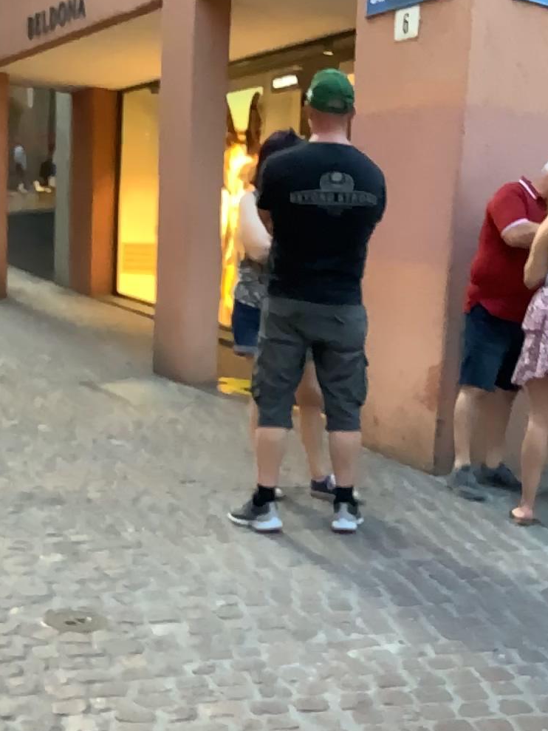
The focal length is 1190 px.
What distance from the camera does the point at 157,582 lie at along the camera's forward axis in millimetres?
3988

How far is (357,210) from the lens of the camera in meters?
4.55

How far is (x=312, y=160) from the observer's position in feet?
15.2

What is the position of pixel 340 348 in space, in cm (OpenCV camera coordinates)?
(26, -6, 472)

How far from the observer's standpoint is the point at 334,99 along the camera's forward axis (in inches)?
184

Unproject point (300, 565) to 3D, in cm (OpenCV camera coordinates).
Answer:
(10, 72, 425)

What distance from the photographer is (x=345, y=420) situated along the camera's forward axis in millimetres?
4757

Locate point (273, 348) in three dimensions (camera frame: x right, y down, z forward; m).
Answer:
(0.00, -0.06, 4.70)

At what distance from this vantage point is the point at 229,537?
4.57 m

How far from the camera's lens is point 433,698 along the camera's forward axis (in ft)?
10.1

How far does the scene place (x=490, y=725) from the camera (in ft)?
9.53

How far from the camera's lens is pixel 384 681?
319cm
